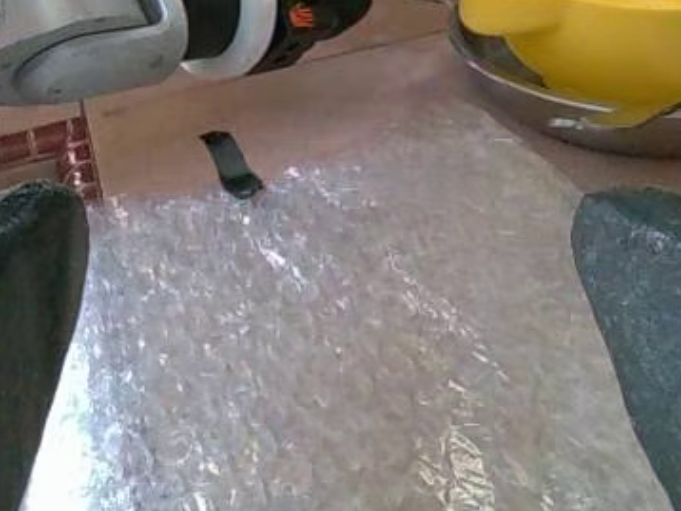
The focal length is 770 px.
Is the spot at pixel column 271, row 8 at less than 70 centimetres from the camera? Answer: Yes
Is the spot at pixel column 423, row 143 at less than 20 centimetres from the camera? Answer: No
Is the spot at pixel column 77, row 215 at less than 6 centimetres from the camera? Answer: No
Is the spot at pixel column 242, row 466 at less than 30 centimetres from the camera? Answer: Yes
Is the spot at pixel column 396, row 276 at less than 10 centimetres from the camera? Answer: No
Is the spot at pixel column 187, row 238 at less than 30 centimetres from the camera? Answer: Yes
